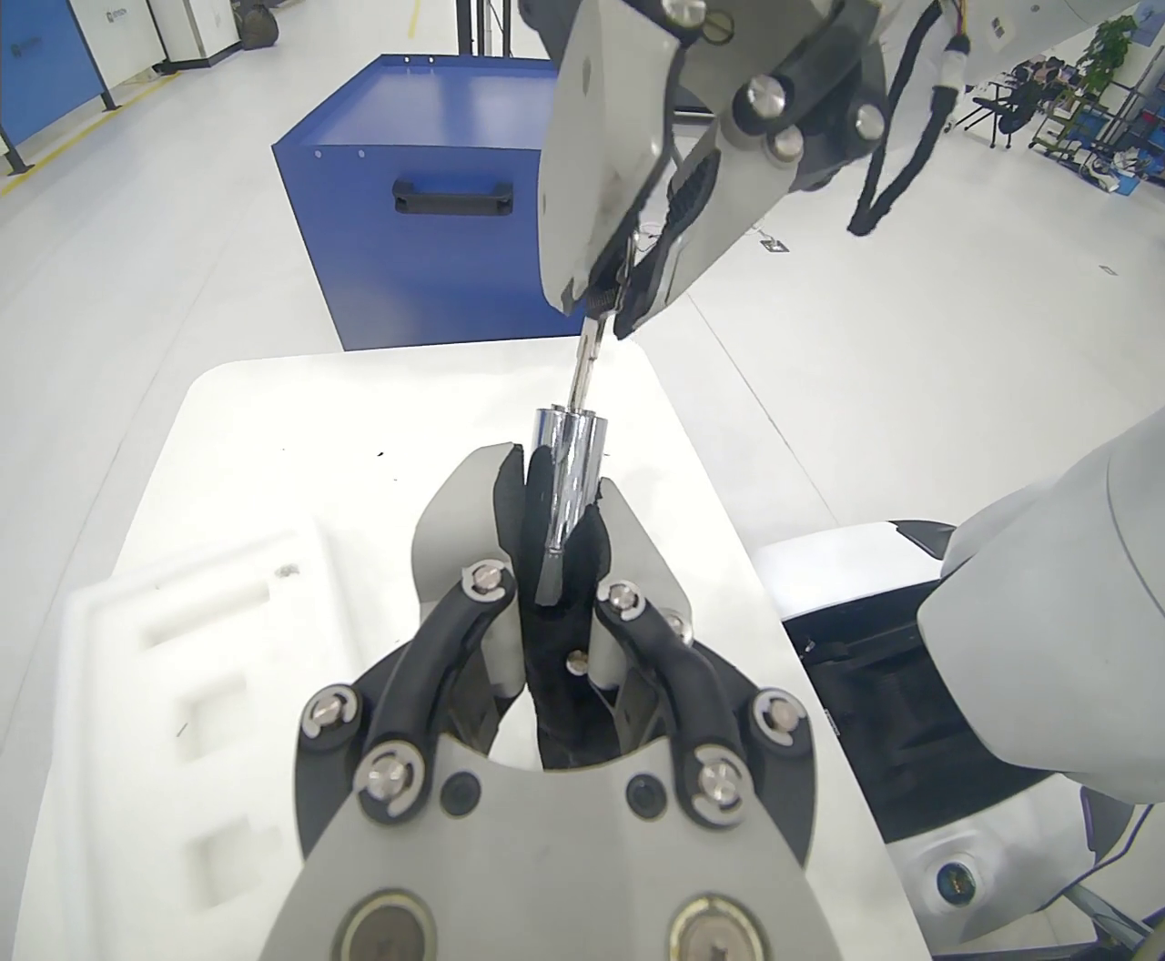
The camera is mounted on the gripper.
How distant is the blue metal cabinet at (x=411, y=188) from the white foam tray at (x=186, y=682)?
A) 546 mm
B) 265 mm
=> A
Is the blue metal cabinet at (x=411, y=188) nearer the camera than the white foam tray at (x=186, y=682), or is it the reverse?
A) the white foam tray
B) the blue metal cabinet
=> A
